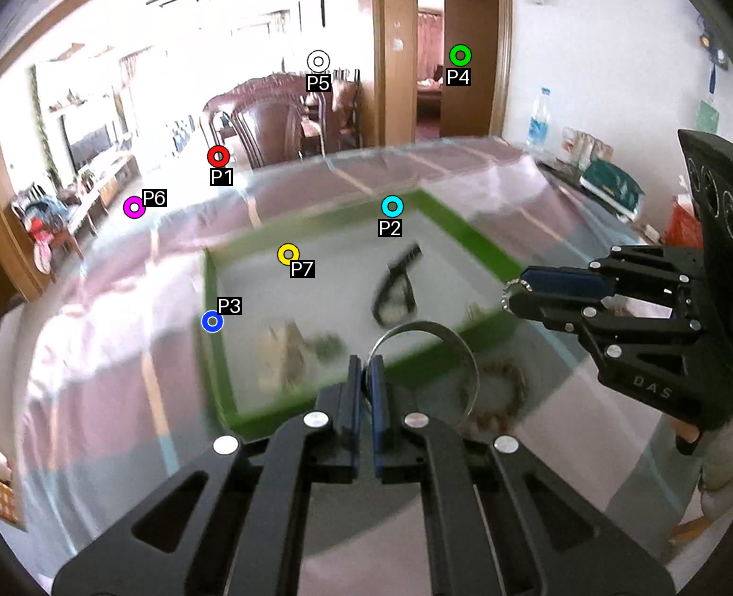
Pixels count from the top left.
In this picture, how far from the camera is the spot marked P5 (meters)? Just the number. 2.814
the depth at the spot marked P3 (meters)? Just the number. 0.219
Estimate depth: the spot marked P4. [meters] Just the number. 2.117
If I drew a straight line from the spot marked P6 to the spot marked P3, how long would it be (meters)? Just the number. 3.362
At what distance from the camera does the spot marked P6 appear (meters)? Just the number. 2.322
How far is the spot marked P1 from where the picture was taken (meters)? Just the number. 0.774
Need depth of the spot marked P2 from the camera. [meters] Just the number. 0.352
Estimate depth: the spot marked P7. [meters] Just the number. 0.330
